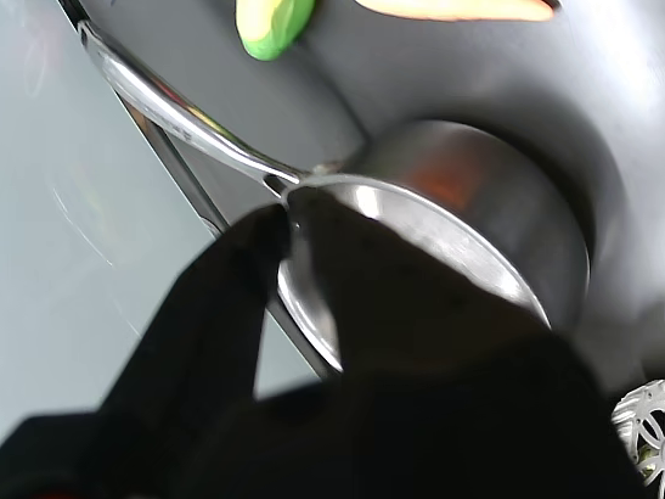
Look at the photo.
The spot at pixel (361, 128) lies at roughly 37.7 cm from the camera.
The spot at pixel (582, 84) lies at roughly 25.2 cm from the camera.
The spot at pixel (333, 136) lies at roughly 40.0 cm from the camera.
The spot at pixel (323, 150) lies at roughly 41.6 cm from the camera.
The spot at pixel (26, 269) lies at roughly 47.2 cm from the camera.
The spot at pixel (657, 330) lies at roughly 30.7 cm from the camera.
